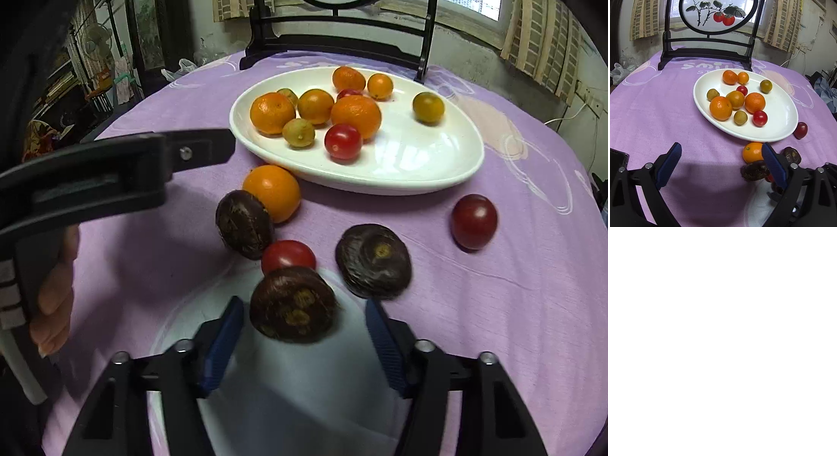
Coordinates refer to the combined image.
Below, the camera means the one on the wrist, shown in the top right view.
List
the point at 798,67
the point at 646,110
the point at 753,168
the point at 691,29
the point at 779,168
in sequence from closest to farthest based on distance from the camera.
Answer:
the point at 779,168 < the point at 753,168 < the point at 646,110 < the point at 691,29 < the point at 798,67

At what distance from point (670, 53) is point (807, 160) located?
0.574m

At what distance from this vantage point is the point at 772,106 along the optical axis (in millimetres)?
262

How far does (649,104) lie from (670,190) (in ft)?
0.604

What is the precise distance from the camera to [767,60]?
0.979m

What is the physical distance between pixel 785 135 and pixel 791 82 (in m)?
0.354

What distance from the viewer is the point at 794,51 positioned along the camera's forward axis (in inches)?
28.79

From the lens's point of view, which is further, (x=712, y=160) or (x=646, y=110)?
(x=646, y=110)

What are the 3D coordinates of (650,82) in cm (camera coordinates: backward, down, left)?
(-25.4, -9.1, 21.4)

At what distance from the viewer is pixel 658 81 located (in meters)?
0.264

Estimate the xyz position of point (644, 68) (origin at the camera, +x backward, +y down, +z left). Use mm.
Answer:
(-305, -175, 300)

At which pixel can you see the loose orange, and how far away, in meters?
(752,152), 0.141 meters

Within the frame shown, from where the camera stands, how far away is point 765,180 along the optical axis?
13.9 cm

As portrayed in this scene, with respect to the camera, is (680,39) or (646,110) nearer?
(646,110)

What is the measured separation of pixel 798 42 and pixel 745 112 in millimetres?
1210

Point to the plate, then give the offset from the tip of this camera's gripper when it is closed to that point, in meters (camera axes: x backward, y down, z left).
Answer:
(784, 126), offset (-0.083, -0.009, -0.139)

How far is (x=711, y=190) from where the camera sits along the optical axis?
121 mm

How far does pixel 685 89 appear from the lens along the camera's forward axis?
0.838 feet

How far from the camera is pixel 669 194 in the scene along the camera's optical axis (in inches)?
4.06
